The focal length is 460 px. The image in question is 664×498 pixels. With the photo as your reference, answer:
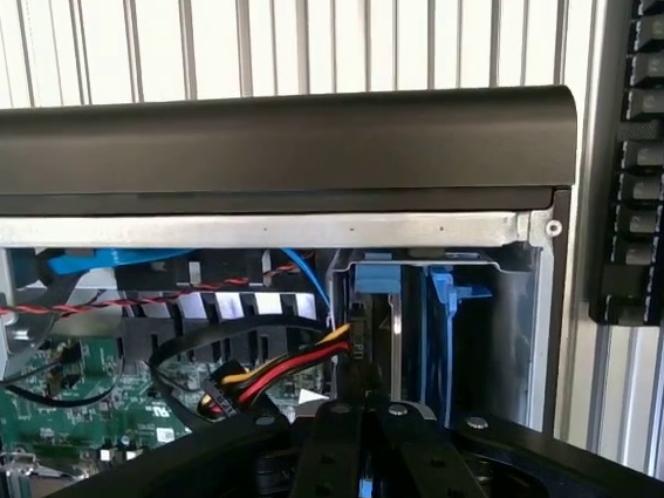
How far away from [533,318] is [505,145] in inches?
2.32

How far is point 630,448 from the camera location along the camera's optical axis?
33.4 centimetres

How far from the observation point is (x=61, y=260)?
18.1 cm

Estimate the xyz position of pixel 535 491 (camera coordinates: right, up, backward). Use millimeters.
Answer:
(41, -48, -92)

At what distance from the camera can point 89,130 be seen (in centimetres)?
15.3

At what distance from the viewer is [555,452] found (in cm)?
9.1

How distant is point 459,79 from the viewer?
30.2 centimetres

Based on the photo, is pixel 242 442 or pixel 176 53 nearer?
pixel 242 442

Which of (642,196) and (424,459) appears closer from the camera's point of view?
(424,459)

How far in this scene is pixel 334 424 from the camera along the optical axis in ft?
0.328

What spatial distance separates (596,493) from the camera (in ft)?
0.263

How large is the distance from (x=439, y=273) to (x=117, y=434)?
0.301 meters

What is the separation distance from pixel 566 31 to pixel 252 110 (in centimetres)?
24.3

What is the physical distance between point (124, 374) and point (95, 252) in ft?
0.684

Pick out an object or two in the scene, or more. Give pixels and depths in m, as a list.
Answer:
- disk (402, 336): 0.179 m

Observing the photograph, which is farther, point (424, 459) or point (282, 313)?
point (282, 313)

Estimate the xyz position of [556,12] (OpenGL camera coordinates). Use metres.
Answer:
(0.141, 0.149, -0.289)

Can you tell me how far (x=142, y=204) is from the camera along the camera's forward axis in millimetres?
154
